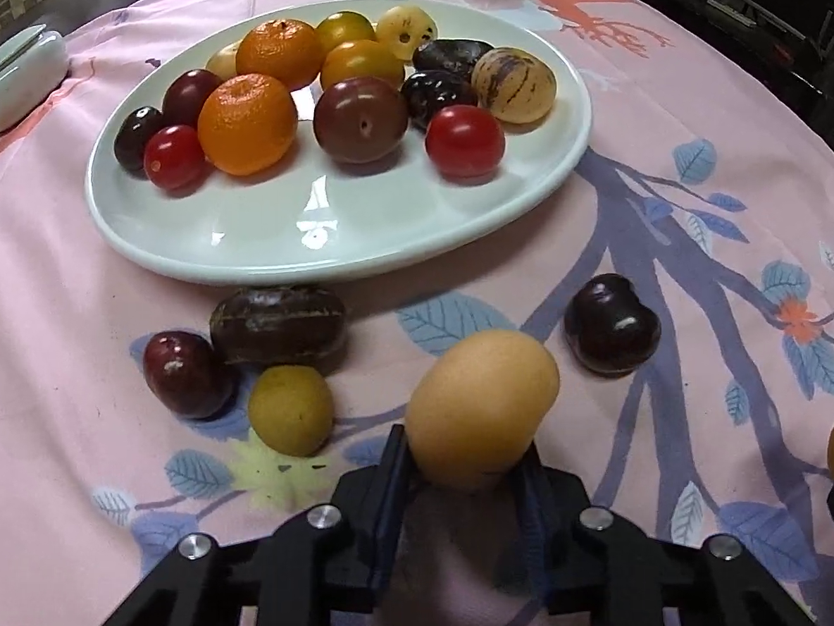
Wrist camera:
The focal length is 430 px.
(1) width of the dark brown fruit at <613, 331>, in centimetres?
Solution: 2.8 centimetres
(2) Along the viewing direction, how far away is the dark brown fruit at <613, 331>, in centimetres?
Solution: 13.1 centimetres
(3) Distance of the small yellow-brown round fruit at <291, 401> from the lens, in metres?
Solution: 0.112 metres
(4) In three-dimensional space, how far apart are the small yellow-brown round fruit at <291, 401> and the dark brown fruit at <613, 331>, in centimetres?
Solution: 9.9 centimetres
